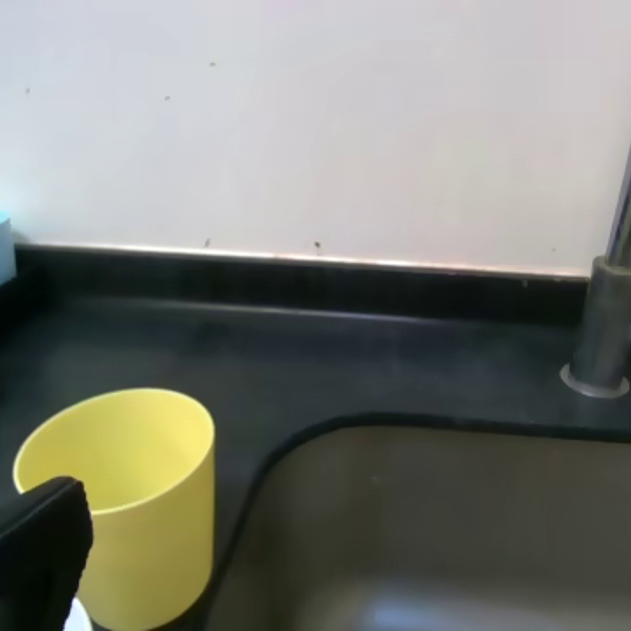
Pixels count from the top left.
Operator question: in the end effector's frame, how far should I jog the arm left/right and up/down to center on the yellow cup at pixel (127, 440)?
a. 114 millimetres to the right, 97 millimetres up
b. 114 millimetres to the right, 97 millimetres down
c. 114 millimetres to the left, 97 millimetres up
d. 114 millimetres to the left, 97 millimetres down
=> d.
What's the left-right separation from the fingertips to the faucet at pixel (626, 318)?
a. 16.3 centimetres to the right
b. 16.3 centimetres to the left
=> a.
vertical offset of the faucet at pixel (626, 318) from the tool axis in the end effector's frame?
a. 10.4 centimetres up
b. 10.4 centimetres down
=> b.
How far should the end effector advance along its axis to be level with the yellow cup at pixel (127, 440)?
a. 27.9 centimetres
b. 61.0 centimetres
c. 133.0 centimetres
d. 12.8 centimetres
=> d.
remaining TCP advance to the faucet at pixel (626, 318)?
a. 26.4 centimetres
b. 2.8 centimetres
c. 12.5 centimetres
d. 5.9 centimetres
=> a.
